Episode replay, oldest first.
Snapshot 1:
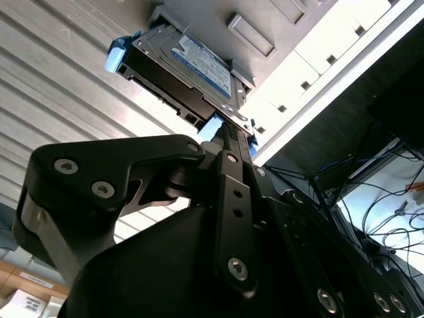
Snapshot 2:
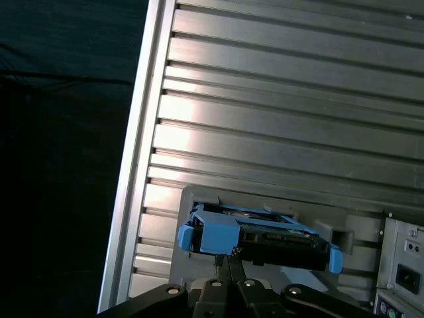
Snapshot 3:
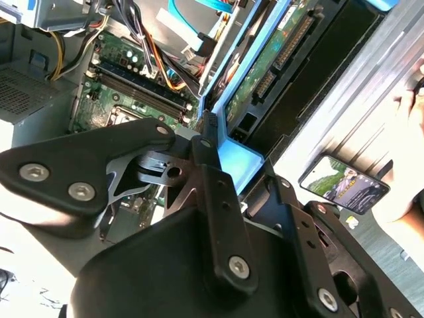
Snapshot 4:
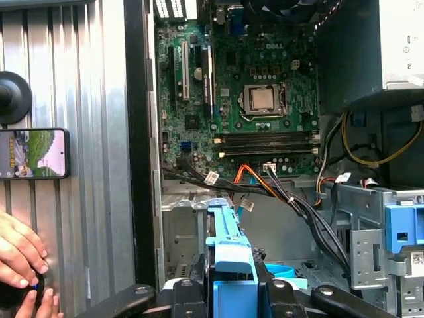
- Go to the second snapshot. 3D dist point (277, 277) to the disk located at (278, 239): 7 inches
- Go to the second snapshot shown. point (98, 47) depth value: 46 inches
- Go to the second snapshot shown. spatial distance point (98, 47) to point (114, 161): 20 inches
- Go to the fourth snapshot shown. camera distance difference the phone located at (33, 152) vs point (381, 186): 2 inches
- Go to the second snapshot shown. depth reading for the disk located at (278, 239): 8 inches
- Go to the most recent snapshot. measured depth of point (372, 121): 17 inches
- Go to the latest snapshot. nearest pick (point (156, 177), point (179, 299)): point (179, 299)
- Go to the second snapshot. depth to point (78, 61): 46 inches
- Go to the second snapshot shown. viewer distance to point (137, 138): 14 inches
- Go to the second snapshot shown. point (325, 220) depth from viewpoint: 13 inches
